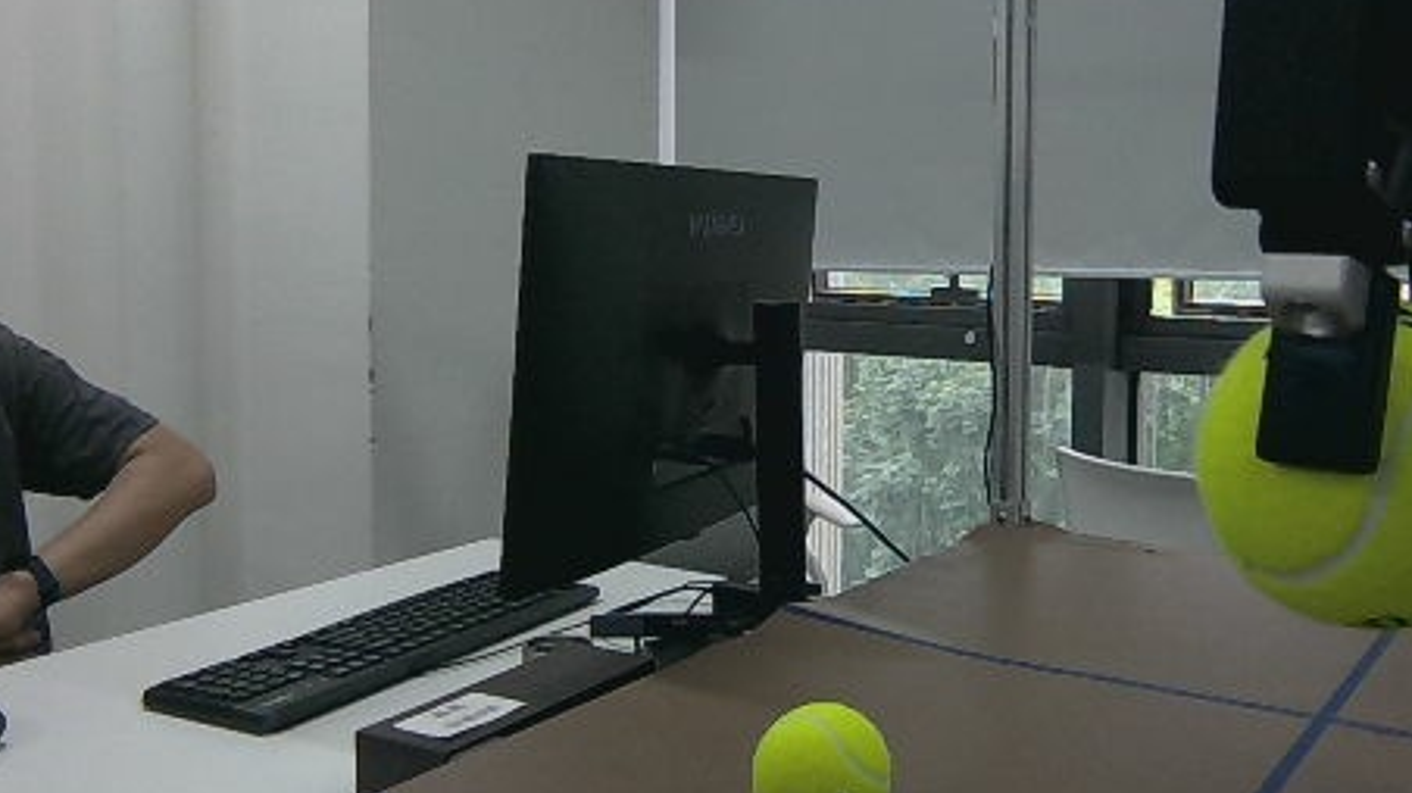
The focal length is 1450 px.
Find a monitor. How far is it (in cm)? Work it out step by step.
Location: (645, 260)
Edges: (652, 555), (663, 168)
Size in the image = sqrt((663 - 652)^2 + (555 - 168)^2) = 387 px
Real size: about 32.0 cm
Distance from the camera = focal length * real size / size in the image = 1450 * 32.0 / 387 = 119.9 cm
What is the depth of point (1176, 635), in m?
1.065
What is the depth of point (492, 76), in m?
2.596
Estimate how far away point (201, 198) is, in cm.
252.8
